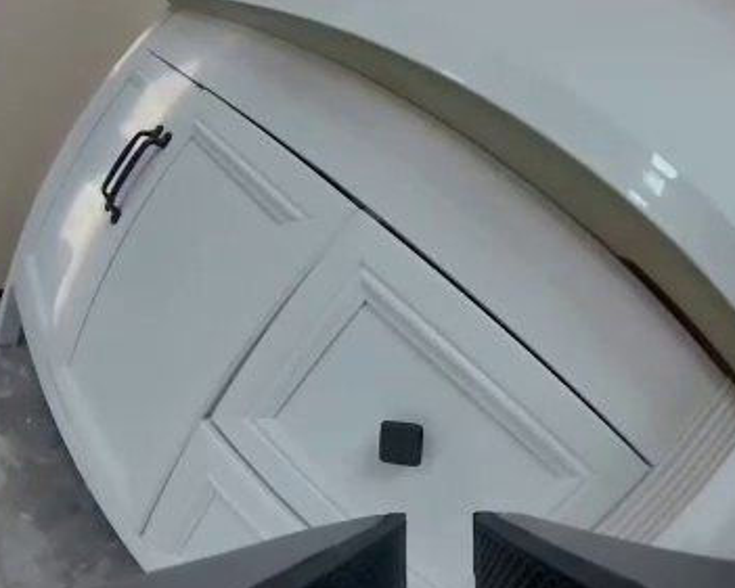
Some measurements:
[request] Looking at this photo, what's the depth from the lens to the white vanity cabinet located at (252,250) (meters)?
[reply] 0.271
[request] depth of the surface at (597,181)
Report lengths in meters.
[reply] 0.151
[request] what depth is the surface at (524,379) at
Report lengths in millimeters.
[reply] 179
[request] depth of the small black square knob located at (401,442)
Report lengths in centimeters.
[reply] 19.3
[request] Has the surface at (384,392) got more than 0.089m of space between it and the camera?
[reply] yes
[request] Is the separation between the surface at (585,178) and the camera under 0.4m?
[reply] yes
